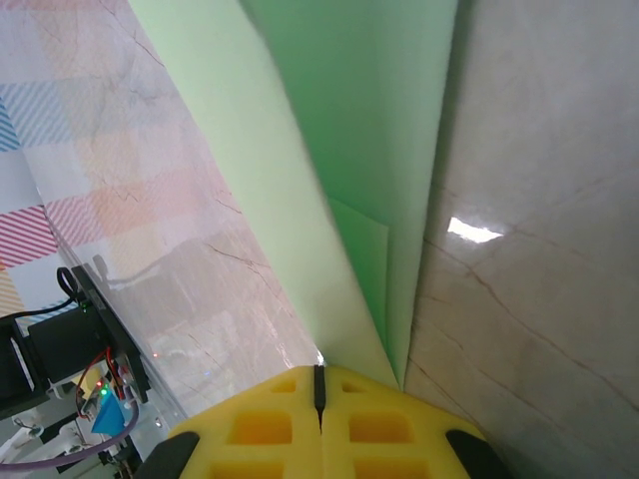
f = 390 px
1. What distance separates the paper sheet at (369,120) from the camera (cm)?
5.7 centimetres.
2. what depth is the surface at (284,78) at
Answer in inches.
2.7 inches.
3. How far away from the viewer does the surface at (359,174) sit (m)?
0.062 metres.
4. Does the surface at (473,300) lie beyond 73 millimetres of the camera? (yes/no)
No.
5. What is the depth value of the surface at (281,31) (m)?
0.065 metres.
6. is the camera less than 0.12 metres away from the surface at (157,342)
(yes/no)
No.
